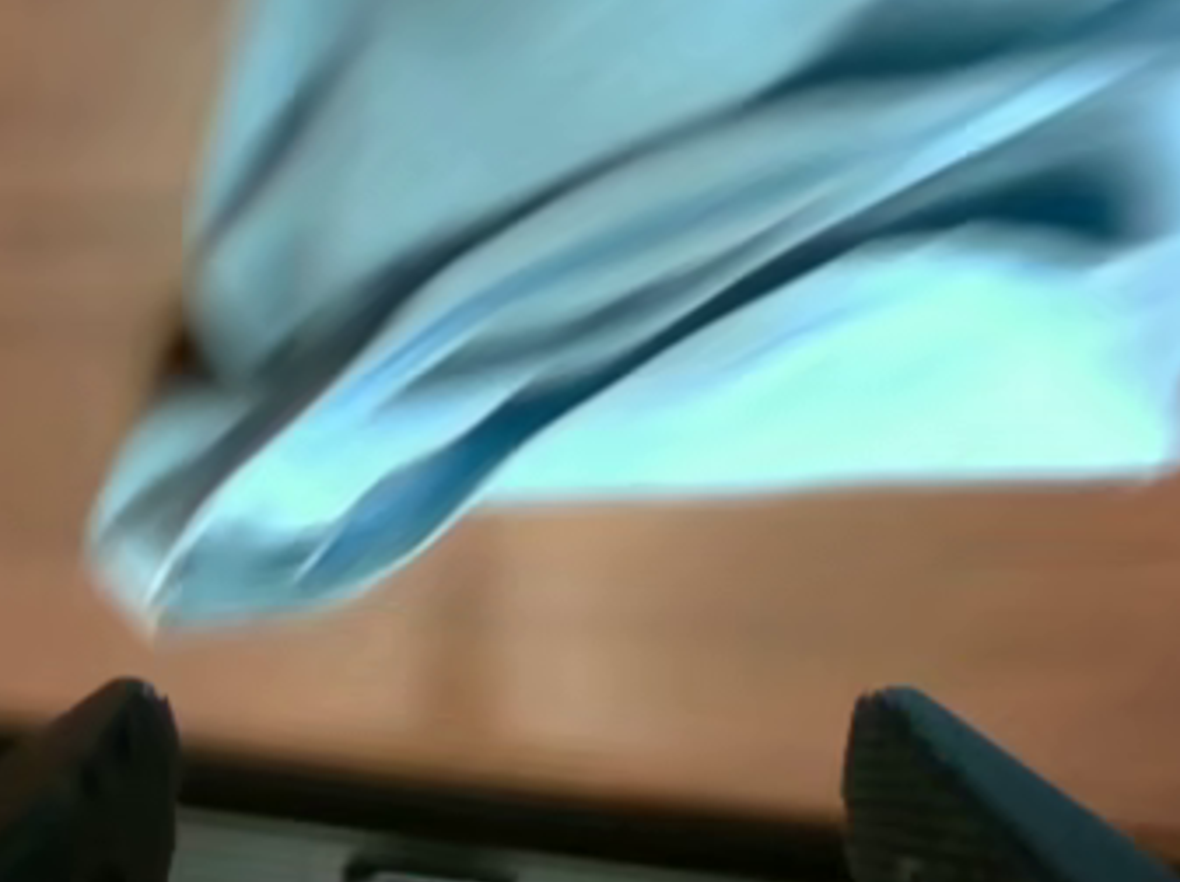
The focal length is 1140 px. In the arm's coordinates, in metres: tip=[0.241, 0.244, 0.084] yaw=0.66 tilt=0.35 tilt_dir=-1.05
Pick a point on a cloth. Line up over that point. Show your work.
Cloth: pixel (842, 40)
Where the gripper would land: (545, 121)
Error right in the picture: about 0.038 m
Error up in the picture: about 0.015 m
Picture right, in the arm's axes = (cos(yaw), sin(yaw)) = (cos(0.66), sin(0.66)) = (0.790, 0.613)
Picture up, in the arm's axes = (-sin(yaw), cos(yaw)) = (-0.613, 0.790)
Move = error right * picture right + error up * picture up = 0.038 * (0.790, 0.613) + 0.015 * (-0.613, 0.790) = (0.021, 0.035) m
Goal = tip + move = (0.241, 0.244) + (0.021, 0.035) = (0.262, 0.279) m
Length of the move = sqrt(0.021^2 + 0.035^2) = 0.041 m
Lined up before moving (within 0.02 m)? 0.041 >= 0.02, so no
